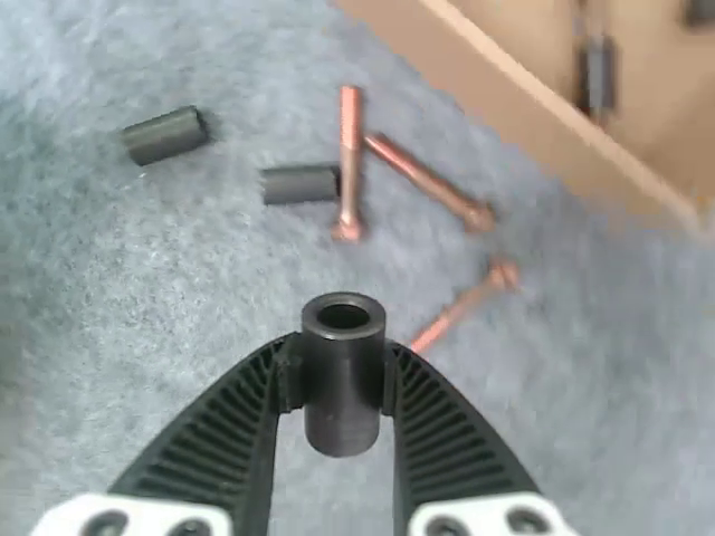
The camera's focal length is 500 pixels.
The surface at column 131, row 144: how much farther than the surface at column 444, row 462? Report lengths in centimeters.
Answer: 13.3 cm
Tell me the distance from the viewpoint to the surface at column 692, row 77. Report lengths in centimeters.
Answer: 25.7 cm
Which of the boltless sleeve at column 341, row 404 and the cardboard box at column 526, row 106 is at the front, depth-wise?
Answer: the boltless sleeve
